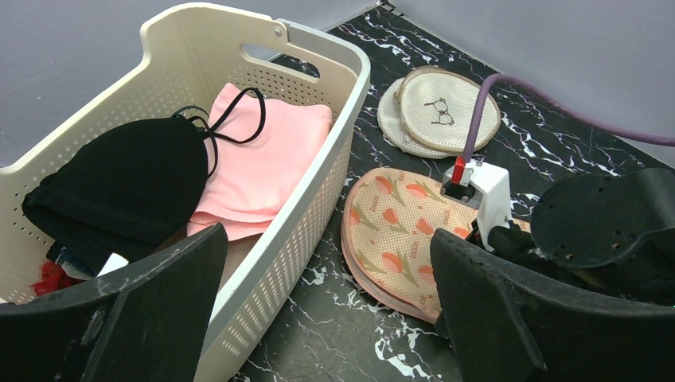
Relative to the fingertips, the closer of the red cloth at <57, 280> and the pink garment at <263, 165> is the pink garment.
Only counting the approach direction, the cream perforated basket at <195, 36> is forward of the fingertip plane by 341 millimetres.
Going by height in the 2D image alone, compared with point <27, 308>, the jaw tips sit higher.
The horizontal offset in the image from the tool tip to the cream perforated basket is 169 millimetres left.
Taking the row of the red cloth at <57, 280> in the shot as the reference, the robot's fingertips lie above it.
